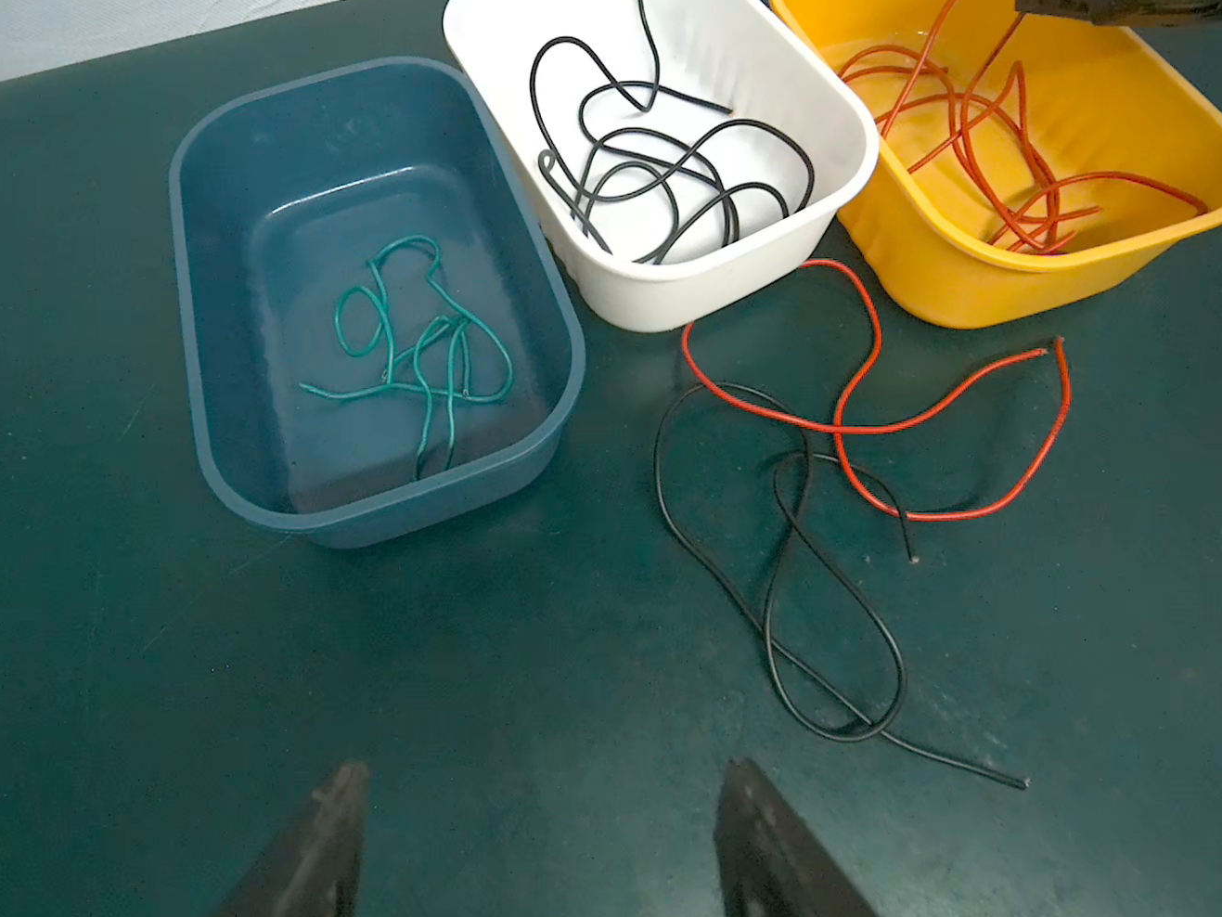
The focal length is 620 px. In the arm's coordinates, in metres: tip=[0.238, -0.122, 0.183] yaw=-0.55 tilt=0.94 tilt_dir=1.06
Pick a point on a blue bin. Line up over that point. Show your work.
Blue bin: pixel (378, 517)
Spot straight below the gripper: (545, 794)
Offset right in the picture ~ -0.065 m
Offset up in the picture ~ 0.092 m
Picture right, in the arm's axes = (cos(yaw), sin(yaw)) = (cos(-0.55), sin(-0.55)) = (0.853, -0.523)
Picture up, in the arm's axes = (-sin(yaw), cos(yaw)) = (0.523, 0.853)
Move = offset right * picture right + offset up * picture up = -0.065 * (0.853, -0.523) + 0.092 * (0.523, 0.853) = (-0.007, 0.112) m
Target = tip + move = (0.238, -0.122) + (-0.007, 0.112) = (0.231, -0.010) m
Length of the move = sqrt((-0.007)**2 + 0.112**2) = 0.112 m
Lined up to begin with (within 0.02 m)? 0.112 >= 0.02, so no
